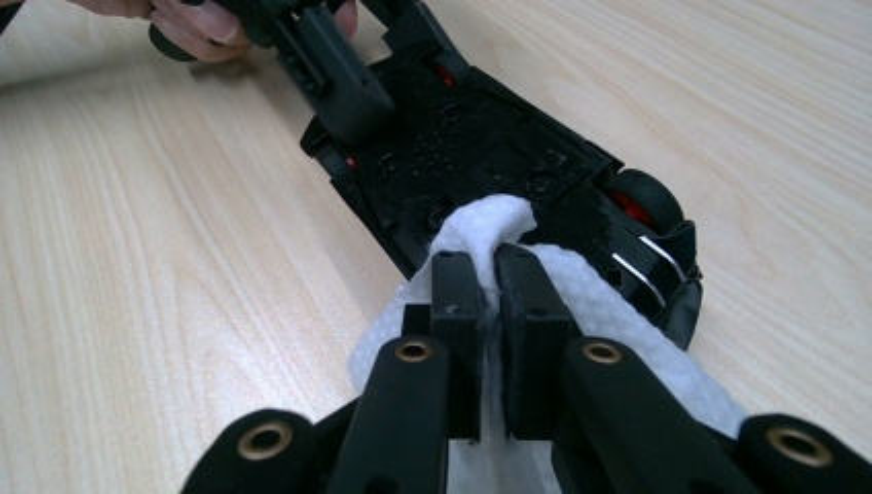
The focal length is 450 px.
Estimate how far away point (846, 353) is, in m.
0.129
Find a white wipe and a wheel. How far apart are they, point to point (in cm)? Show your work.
White wipe: at (498, 466), depth ≈ 8.4 cm
Wheel: at (642, 198), depth ≈ 10.3 cm
Offset in the image plane ≈ 6.4 cm
Depth offset = 10.3 - 8.4 = 1.9 cm
Straight-line distance = sqrt(offset in the image plane^2 + depth offset^2) = sqrt(6.4^2 + 1.9^2) = 6.7 cm
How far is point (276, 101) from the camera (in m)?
0.221
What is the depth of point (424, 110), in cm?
15.8
